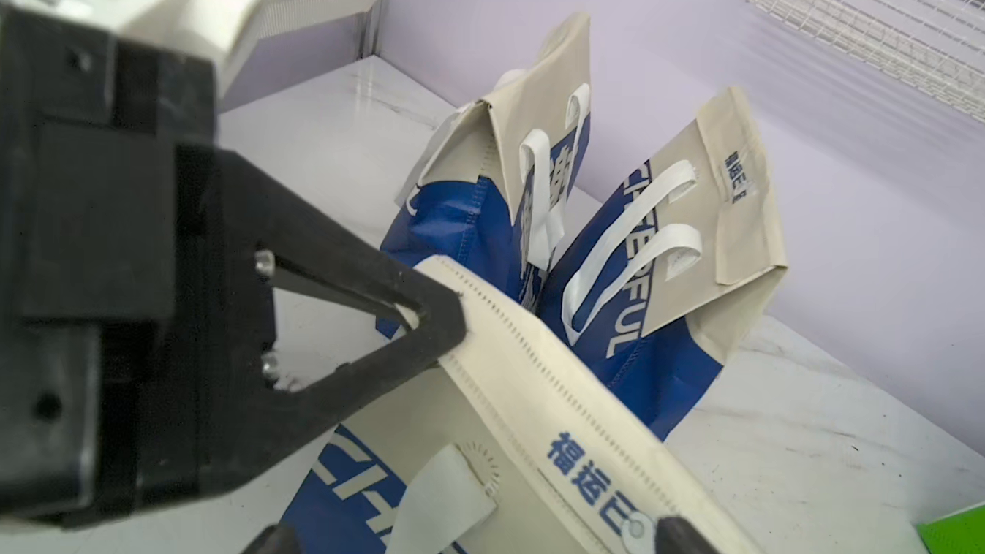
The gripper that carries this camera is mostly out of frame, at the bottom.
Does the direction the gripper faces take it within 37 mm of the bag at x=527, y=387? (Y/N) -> Y
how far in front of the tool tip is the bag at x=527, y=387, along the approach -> around 56 mm
